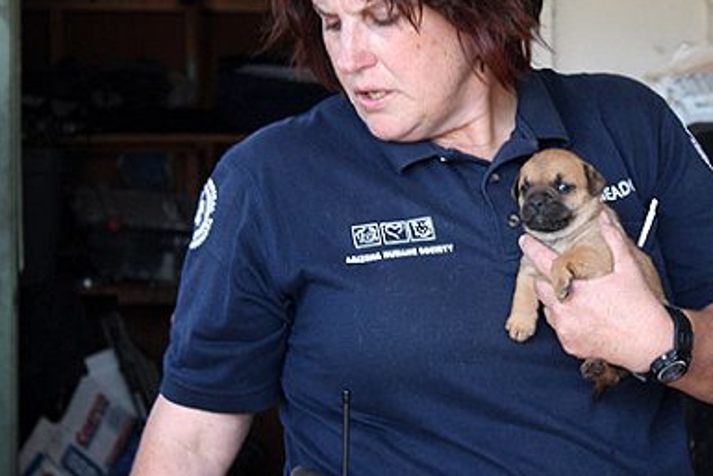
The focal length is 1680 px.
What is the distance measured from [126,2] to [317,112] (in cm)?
470

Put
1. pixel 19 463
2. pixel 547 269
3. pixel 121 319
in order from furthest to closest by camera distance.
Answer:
pixel 121 319 > pixel 19 463 > pixel 547 269

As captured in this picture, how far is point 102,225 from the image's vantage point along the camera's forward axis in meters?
6.46

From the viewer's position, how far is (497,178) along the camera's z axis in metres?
1.88

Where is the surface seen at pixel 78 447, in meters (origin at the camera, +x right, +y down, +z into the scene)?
(-0.92, 0.69, 5.64)

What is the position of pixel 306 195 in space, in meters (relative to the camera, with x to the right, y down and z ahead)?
(-0.06, -0.05, 1.86)

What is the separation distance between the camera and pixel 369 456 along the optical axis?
1854 mm

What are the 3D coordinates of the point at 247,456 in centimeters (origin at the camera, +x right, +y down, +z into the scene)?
(-40, 80, 620)

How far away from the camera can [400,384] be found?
181 cm

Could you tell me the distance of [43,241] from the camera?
19.2 ft

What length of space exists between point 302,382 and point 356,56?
1.21 ft

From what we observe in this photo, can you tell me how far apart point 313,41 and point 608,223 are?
44cm

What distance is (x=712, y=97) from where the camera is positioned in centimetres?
361

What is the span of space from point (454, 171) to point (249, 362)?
1.03 ft

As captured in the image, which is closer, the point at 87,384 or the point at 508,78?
the point at 508,78

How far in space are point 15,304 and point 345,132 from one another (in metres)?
3.06

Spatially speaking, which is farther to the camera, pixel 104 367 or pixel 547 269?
pixel 104 367

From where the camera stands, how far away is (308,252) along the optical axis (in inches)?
72.5

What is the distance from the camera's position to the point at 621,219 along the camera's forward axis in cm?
188

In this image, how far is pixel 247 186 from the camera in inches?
73.5

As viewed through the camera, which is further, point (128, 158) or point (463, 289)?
point (128, 158)

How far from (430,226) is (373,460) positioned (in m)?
0.26

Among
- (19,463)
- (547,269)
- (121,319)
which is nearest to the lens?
(547,269)
